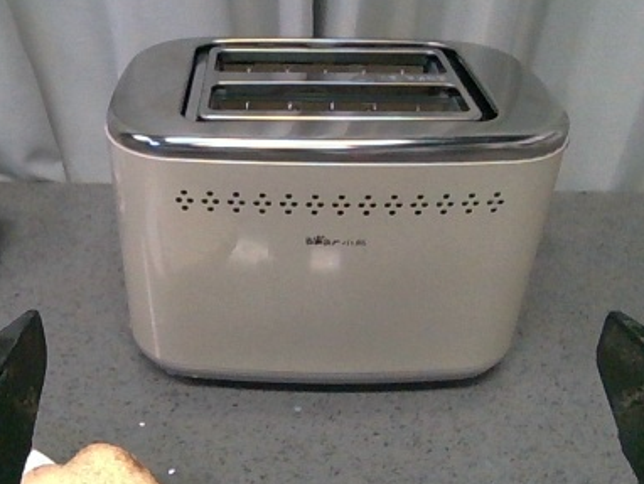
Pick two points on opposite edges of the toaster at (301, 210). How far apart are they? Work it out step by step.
Real size ≈ 22.9 cm
Edges: (118, 210), (545, 210)
Size in the image = 545 - 118 = 427 px
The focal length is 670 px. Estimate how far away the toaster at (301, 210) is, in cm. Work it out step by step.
Distance from the camera = focal length · real size / size in the image = 670 · 22.9 / 427 = 35.9 cm
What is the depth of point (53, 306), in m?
0.493
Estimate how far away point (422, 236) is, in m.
0.354
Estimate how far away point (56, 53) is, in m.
0.607
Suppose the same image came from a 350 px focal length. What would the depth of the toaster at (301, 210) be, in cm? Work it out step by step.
Distance from the camera = focal length · real size / size in the image = 350 · 22.9 / 427 = 18.8 cm
